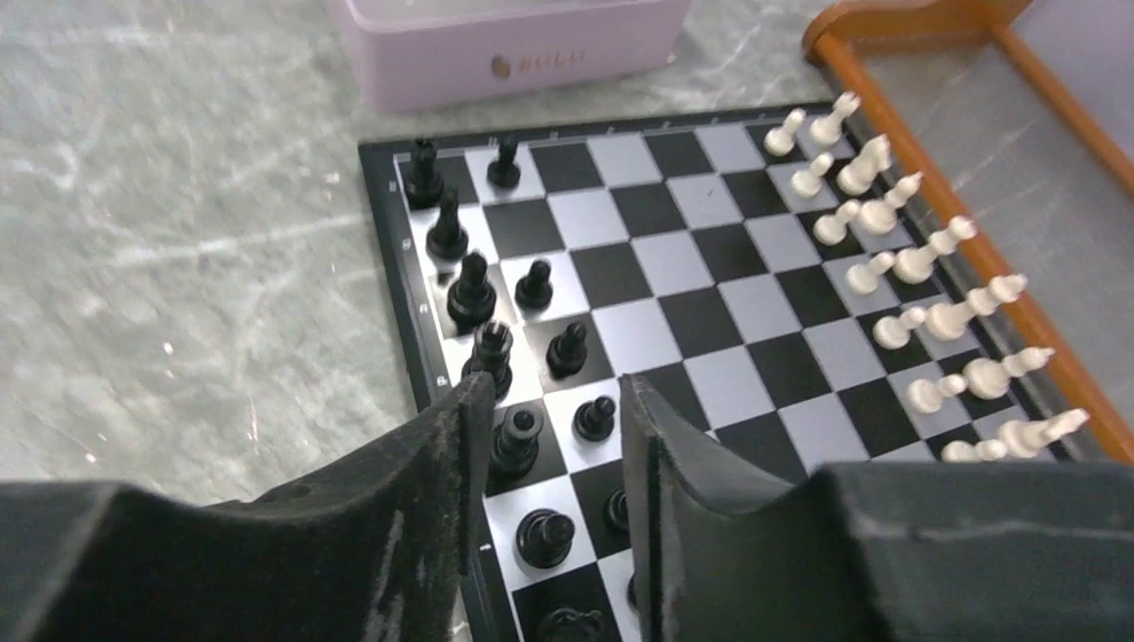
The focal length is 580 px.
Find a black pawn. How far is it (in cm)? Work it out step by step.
Location: (532, 286)
Opposite edges: (534, 261), (534, 309)
Span in the image = 309 − 261 = 48 px
Physical span ≈ 2.0 cm
Distance from the camera = focal length × physical span / span in the image = 580 × 2.0 / 48 = 24.2 cm
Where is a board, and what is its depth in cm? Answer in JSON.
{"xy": [663, 217], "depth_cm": 28.4}
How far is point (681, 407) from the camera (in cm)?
23.8
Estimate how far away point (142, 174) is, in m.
0.252
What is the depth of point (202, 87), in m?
0.281
